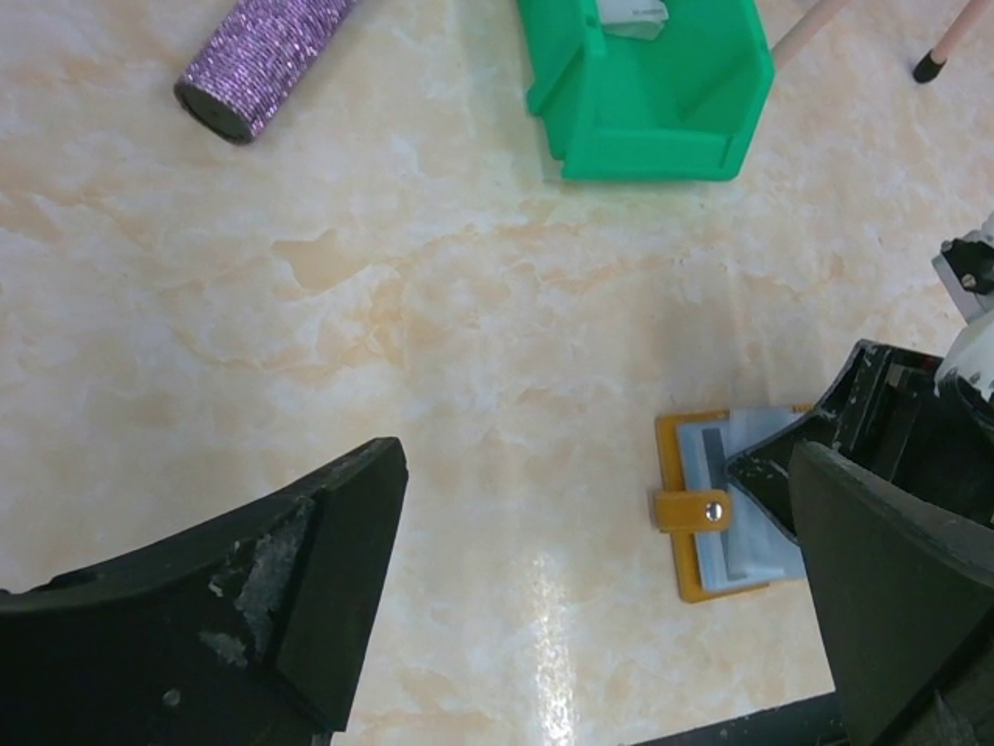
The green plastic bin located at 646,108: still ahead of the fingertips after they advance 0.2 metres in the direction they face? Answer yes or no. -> yes
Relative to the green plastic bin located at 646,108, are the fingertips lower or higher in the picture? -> lower
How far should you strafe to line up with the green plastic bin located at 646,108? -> 3.5 centimetres to the right
